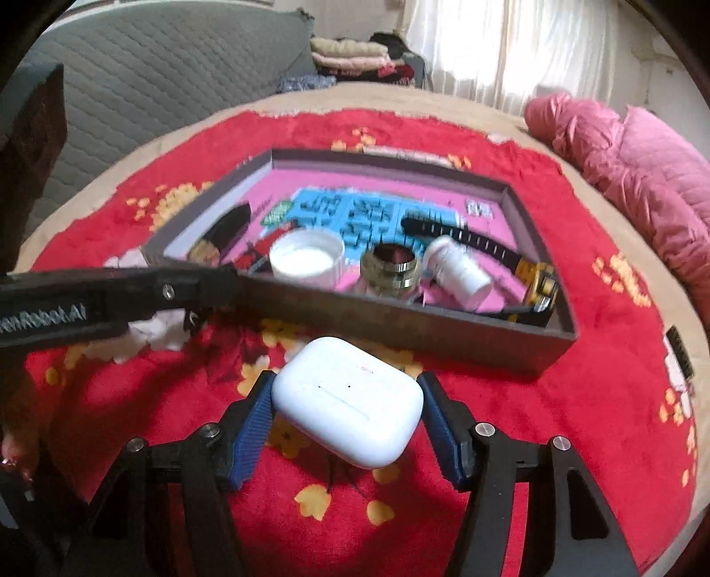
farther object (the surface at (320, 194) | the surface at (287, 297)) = surface at (320, 194)
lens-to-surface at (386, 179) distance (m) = 0.295
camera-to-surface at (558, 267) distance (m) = 0.209
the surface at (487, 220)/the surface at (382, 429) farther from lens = surface at (487, 220)
